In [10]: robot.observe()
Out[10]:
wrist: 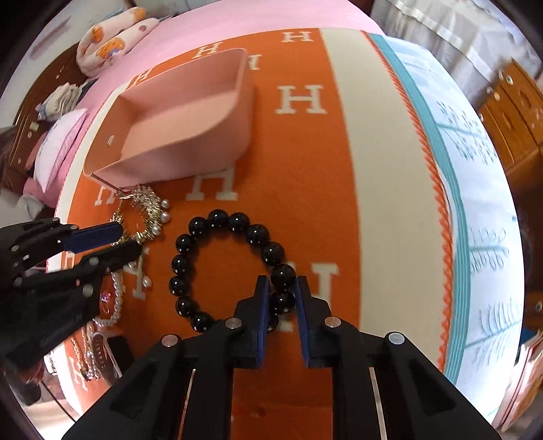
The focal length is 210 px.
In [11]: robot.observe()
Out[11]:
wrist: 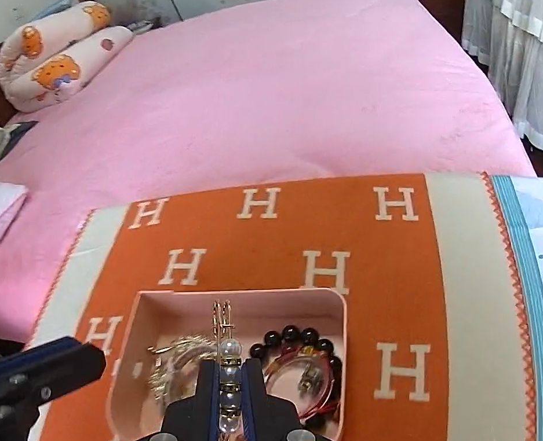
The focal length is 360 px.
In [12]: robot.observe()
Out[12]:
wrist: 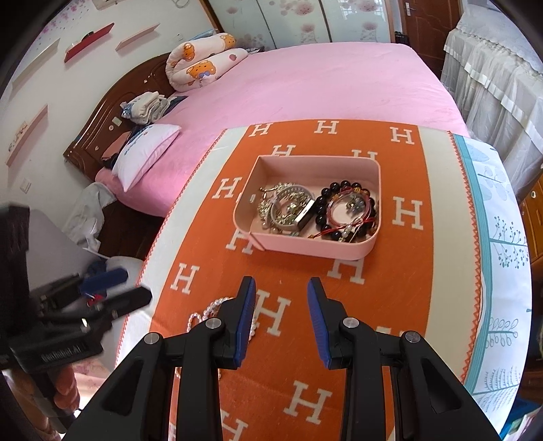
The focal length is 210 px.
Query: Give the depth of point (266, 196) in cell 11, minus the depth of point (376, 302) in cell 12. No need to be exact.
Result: 8 inches
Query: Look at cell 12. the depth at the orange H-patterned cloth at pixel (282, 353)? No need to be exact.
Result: 8 inches
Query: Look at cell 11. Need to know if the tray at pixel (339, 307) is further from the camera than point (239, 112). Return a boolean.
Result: false
